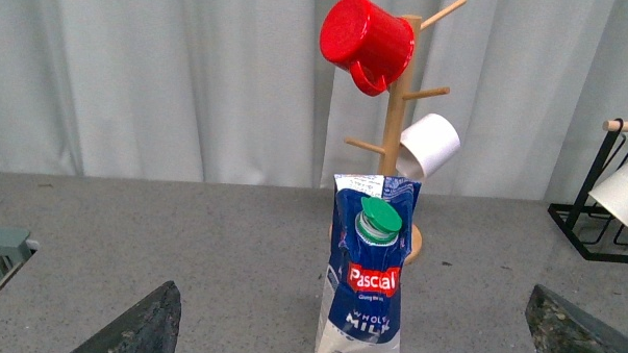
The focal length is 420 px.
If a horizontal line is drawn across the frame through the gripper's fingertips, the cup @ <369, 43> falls above it.
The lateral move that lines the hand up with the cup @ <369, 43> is 1.7 inches right.
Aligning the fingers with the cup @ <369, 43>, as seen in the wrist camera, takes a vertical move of 0.7 inches up.
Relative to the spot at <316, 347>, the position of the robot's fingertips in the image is higher.
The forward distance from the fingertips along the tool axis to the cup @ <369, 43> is 13.3 inches.
